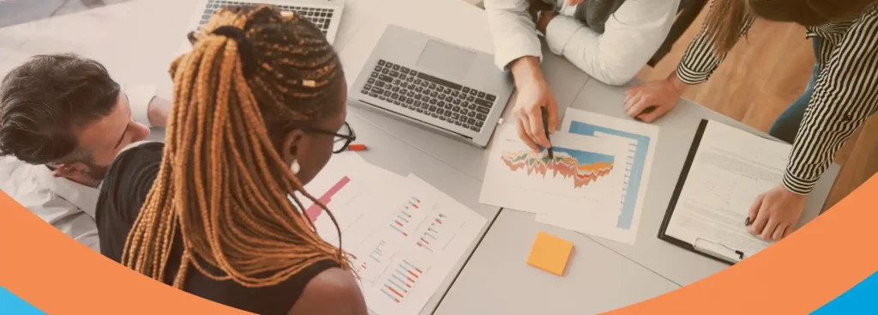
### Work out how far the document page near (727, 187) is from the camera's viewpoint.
1.30 m

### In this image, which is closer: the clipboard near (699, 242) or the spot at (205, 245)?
The spot at (205, 245)

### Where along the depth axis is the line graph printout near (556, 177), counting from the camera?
1.33 m

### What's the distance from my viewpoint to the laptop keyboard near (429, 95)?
1.34 m

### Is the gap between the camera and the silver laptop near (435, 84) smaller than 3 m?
Yes

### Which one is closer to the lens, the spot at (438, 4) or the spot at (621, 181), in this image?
The spot at (621, 181)

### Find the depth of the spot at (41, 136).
0.88 m

